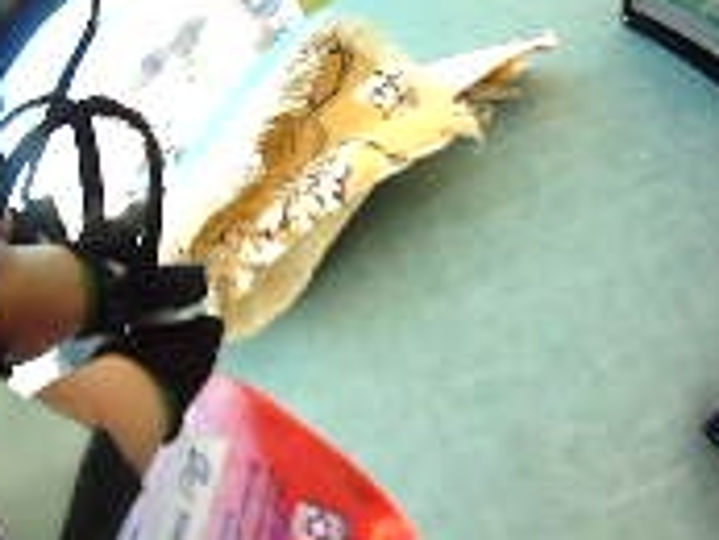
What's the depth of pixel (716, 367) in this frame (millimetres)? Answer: Approximately 86 mm
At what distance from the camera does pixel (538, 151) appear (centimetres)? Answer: Approximately 17.6 cm
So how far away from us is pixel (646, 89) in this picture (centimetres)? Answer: Approximately 15.0 cm
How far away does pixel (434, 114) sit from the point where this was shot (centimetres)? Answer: Approximately 16.9 cm
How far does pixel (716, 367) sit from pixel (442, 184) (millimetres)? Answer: Approximately 181 mm
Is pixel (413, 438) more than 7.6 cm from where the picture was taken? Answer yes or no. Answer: Yes
